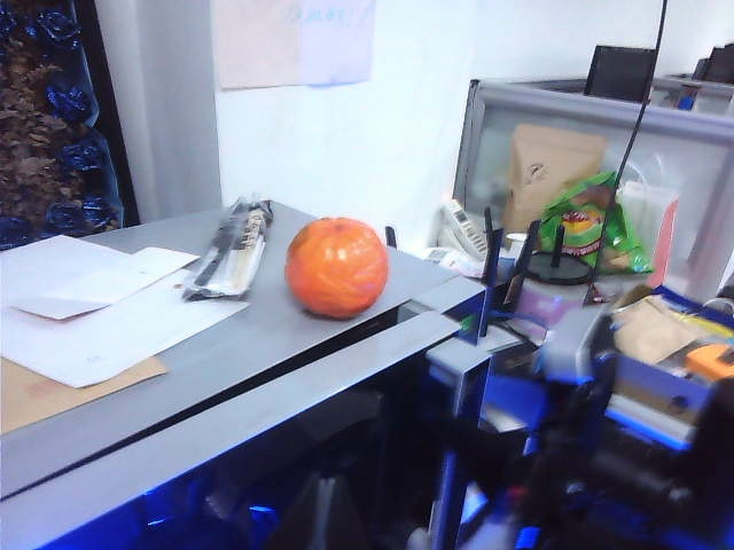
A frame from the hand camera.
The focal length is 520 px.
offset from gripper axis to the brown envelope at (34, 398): 178 mm left, 117 mm down.
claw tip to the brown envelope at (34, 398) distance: 261 mm.
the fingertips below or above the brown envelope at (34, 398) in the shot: Below.
